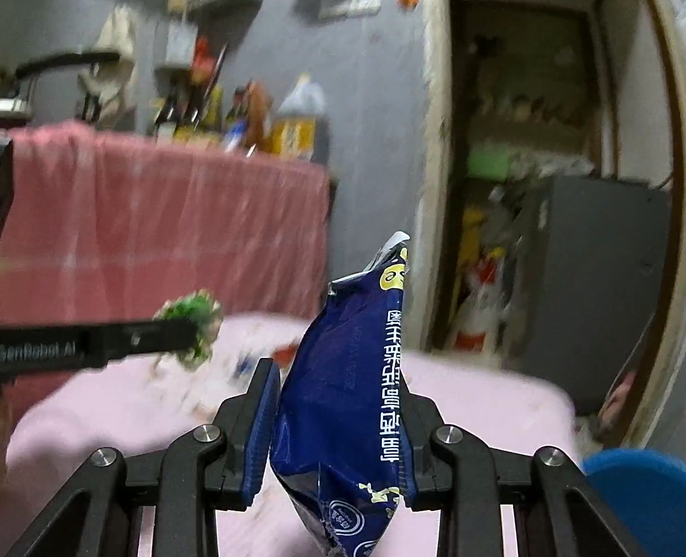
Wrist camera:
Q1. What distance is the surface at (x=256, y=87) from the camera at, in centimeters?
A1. Close to 73.7 cm.

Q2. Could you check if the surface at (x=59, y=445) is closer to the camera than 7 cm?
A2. no

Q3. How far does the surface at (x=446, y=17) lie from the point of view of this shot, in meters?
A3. I'd say 0.682 m.

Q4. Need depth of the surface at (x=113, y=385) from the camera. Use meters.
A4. 0.262 m or so.

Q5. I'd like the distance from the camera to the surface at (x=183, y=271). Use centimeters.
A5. Looks like 43.7 cm.

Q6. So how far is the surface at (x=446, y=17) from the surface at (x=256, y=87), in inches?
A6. approx 20.7 in

